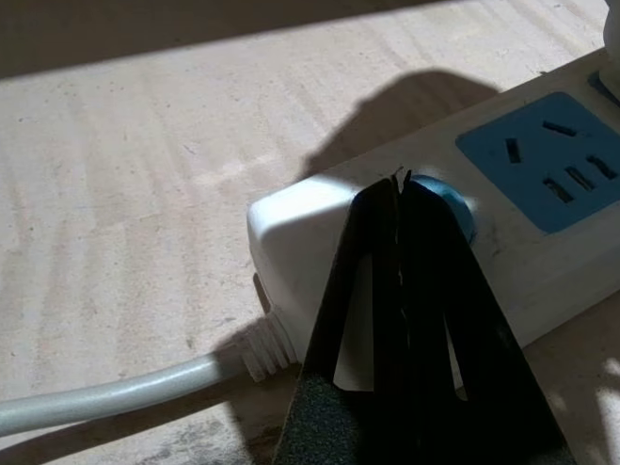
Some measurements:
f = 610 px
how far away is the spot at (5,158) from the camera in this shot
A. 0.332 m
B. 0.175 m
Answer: B
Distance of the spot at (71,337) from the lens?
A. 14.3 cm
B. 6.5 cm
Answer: A
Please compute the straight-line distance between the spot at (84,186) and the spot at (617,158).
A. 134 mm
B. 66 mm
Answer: A
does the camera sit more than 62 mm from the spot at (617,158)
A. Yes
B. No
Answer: A
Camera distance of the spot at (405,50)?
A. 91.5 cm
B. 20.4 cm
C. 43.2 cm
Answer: B
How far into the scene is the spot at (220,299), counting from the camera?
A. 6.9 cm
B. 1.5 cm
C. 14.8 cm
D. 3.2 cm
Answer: C
